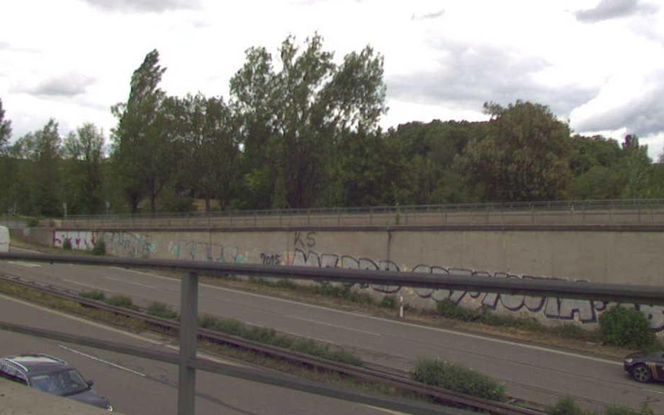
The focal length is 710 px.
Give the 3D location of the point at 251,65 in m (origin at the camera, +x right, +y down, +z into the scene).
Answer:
(-7.45, -12.75, 65.30)

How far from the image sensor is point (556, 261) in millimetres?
34792

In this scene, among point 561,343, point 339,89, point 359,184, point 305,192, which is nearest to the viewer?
point 561,343

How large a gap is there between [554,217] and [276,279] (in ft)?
58.6

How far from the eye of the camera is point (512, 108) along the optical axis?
4893 centimetres

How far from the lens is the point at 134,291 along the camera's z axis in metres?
44.6

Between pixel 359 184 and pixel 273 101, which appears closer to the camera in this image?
pixel 359 184

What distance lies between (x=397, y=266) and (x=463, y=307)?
15.2 feet

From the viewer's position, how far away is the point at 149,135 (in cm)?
6562

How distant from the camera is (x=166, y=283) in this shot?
48469 millimetres

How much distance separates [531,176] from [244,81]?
30.6 m

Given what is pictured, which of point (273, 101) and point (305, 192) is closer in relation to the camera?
point (273, 101)

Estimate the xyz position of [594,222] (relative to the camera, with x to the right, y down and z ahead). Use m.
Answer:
(14.51, 0.81, 40.11)

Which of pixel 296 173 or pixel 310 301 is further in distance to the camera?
pixel 296 173

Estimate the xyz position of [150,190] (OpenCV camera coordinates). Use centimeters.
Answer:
(-1904, -174, 7409)

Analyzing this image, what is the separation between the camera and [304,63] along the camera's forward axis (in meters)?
62.7

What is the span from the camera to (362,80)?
66693 mm

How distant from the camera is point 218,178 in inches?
2725

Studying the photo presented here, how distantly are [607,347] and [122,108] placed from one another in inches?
2174

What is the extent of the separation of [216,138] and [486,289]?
32.7 m

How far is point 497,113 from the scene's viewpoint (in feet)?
155

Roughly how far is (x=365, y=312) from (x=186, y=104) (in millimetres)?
32893

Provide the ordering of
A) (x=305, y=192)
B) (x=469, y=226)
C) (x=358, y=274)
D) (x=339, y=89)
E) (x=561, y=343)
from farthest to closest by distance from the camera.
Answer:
1. (x=305, y=192)
2. (x=339, y=89)
3. (x=469, y=226)
4. (x=358, y=274)
5. (x=561, y=343)
